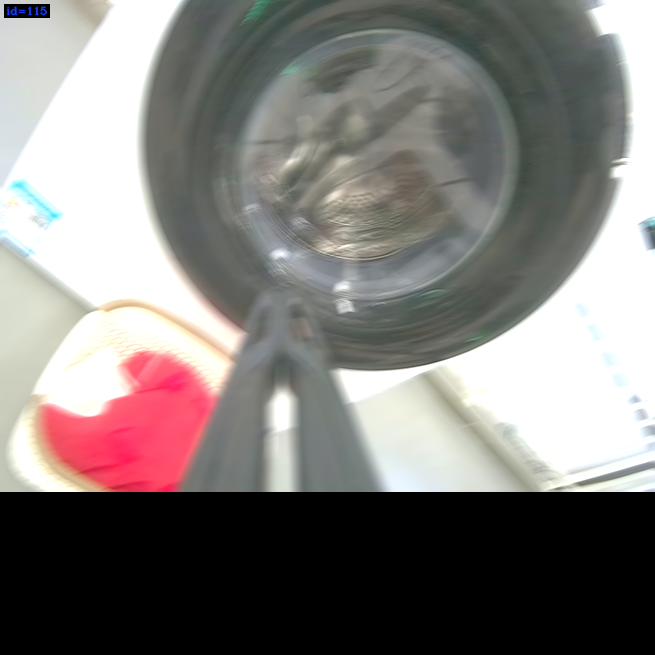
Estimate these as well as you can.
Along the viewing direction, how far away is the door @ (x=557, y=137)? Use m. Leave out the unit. 0.308
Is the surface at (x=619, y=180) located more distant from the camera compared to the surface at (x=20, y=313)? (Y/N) N
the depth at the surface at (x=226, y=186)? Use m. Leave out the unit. 0.356
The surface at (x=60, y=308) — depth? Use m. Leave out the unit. 0.431
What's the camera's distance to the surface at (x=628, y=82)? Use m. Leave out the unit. 0.280
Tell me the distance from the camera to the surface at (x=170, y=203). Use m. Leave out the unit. 0.337
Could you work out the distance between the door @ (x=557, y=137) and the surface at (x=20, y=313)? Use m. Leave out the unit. 0.628
